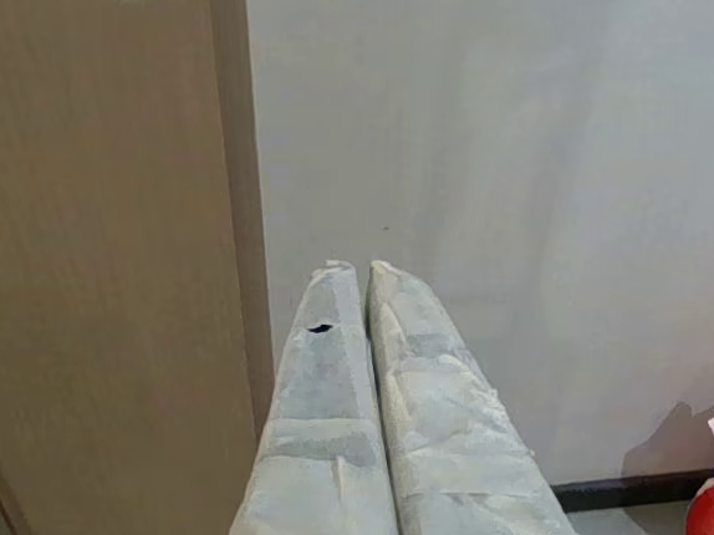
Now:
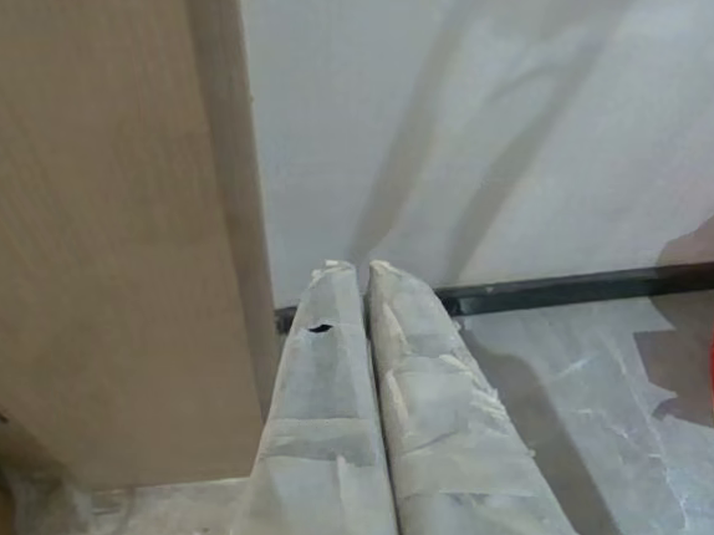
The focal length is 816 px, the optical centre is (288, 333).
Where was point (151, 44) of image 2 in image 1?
[208, 216]
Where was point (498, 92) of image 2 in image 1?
[458, 308]
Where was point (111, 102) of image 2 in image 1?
[178, 258]
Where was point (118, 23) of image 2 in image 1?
[189, 201]
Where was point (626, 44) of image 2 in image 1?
[551, 269]
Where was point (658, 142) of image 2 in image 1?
[596, 354]
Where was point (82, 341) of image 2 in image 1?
[128, 483]
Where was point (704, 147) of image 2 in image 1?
[635, 359]
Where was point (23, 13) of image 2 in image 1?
[132, 194]
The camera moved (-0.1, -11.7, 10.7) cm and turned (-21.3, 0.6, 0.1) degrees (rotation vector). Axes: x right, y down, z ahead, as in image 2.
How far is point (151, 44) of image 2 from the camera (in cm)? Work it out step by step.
Same point in image 1: (208, 216)
Lens distortion: small
With the camera's turn undone = (208, 216) rotated by (21.3, -0.6, -0.1) degrees = (187, -128)
Disparity in y = -128 - 44 = -172 px
Pixels from centre = -128 - 333 = -461 px
Depth = (focal length * move down - pixels from centre * move ahead) / disparity = (816 * (-11.7) - (-461) * 10.7) / (-172) = (-9547.2 - (-4932.7)) / (-172) = -4614.5 / (-172) = 26.8 cm
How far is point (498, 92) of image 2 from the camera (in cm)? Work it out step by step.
Same point in image 1: (458, 308)
Lens distortion: small
With the camera's turn undone = (458, 308) rotated by (21.3, -0.6, -0.1) degrees = (463, -14)
Disparity in y = -14 - 92 = -106 px
Pixels from centre = -14 - 333 = -347 px
Depth = (focal length * move down - pixels from centre * move ahead) / disparity = (816 * (-11.7) - (-347) * 10.7) / (-106) = (-9547.2 - (-3712.9)) / (-106) = -5834.3 / (-106) = 55.0 cm
